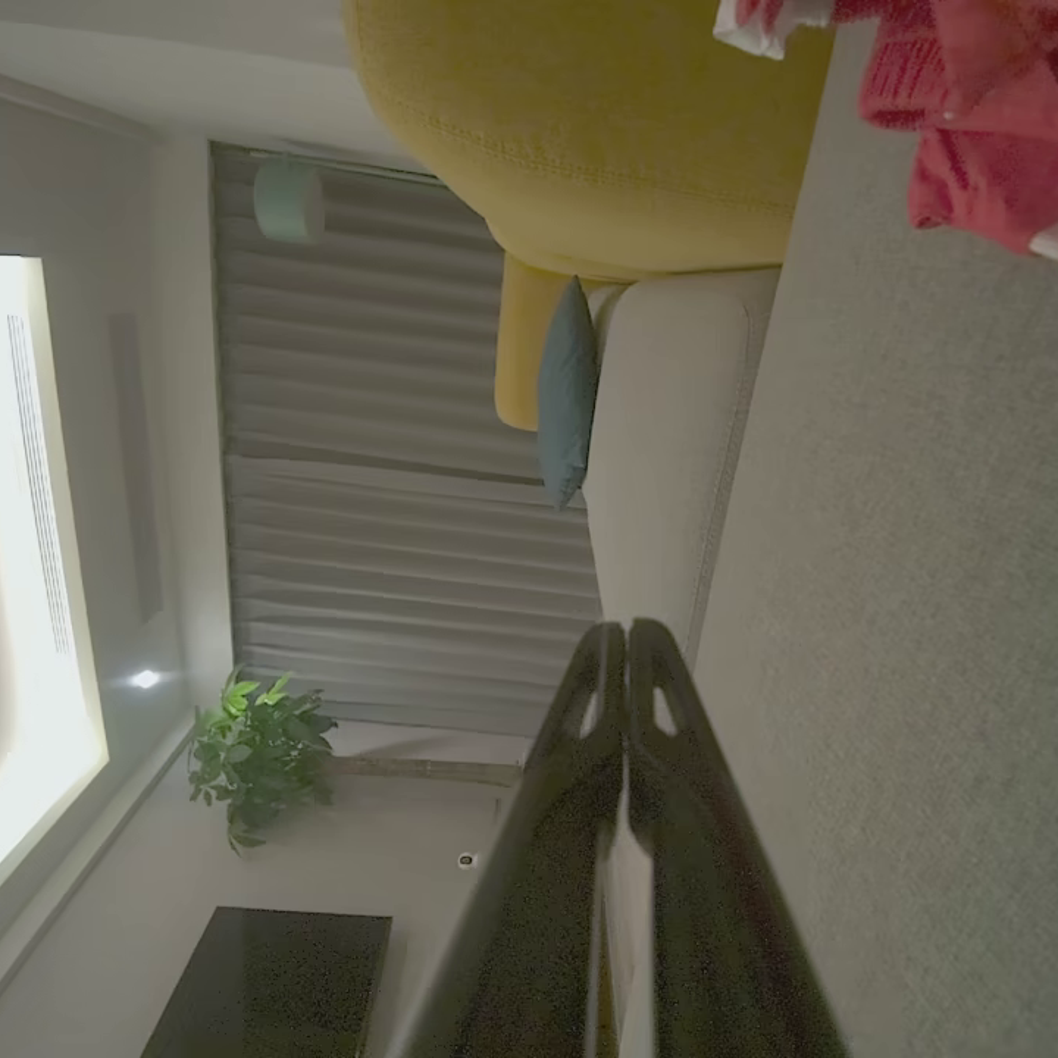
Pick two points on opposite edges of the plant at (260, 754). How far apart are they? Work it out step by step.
Actual size ~ 74.6 cm
Edges: (254, 845), (266, 690)
Size in pixels = sqrt((266 - 254)**2 + (845 - 690)**2) = 155 px
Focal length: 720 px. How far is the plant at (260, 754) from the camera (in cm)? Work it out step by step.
Distance from the camera = focal length * actual size / size in pixels = 720 * 74.6 / 155 = 346.5 cm
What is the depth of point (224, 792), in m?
3.474
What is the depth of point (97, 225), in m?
2.959
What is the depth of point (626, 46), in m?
0.463
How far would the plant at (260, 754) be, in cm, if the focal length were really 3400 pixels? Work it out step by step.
Distance from the camera = focal length * actual size / size in pixels = 3400 * 74.6 / 155 = 1636.4 cm
